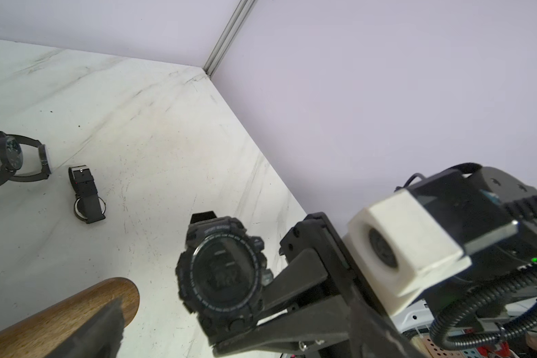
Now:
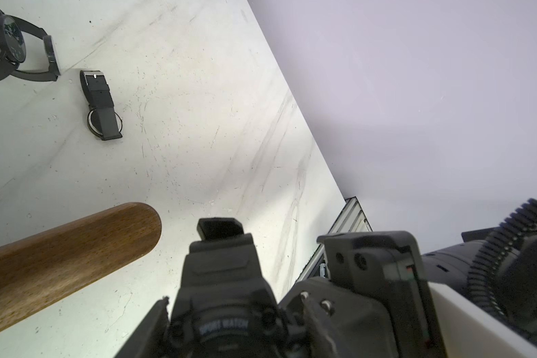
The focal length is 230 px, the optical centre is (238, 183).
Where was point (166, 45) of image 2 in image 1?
[145, 133]
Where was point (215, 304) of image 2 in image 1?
moved
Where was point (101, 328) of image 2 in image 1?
out of view
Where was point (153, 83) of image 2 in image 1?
[134, 166]
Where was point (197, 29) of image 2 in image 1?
[172, 116]
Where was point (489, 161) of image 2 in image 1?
hidden
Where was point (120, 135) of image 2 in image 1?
[103, 216]
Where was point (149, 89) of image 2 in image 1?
[130, 172]
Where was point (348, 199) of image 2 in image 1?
hidden
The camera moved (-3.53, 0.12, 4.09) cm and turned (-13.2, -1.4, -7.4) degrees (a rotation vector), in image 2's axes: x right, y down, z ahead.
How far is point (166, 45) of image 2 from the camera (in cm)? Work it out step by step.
Match in image 1: (145, 133)
Lens distortion: small, but non-square pixels can throw off triangulation
Depth ≈ 41.7 cm
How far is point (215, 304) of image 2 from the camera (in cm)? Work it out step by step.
Match in image 1: it moved, so can't triangulate
Depth ≈ 7.3 cm
